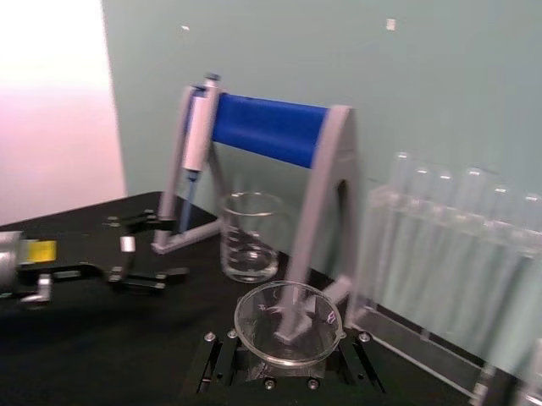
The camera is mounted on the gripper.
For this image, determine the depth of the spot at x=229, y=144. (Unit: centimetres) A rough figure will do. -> About 46 cm.
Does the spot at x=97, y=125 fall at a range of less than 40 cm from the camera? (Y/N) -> N.
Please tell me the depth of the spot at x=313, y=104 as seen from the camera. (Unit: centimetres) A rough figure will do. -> 47 cm.
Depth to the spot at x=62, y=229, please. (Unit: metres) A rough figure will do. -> It's about 0.62 m away.
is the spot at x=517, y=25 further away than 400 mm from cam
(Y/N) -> N.
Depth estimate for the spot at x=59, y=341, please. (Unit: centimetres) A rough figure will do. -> I'd estimate 38 cm.
